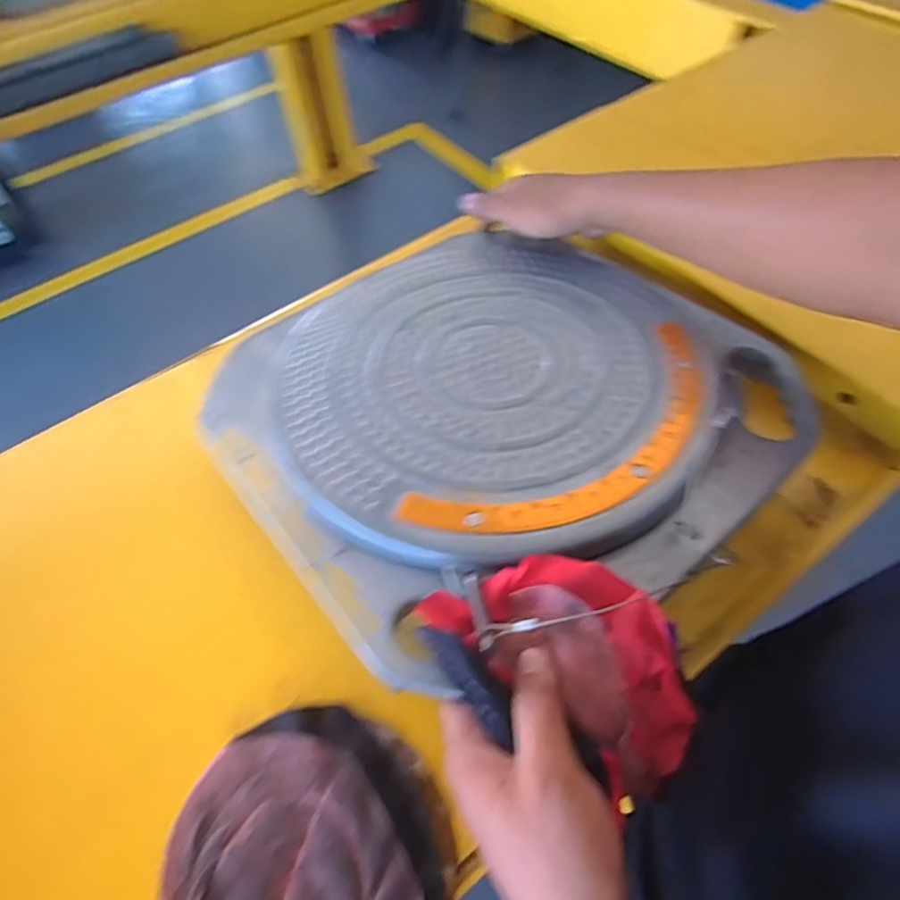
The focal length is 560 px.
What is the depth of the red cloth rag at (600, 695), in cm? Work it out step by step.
Edge pixels: (497, 572), (653, 793)
True size: about 14.4 cm
Size in the image = sqrt((653 - 497)^2 + (793 - 572)^2) = 271 px
Distance from the camera = focal length * true size / size in the image = 560 * 14.4 / 271 = 29.8 cm
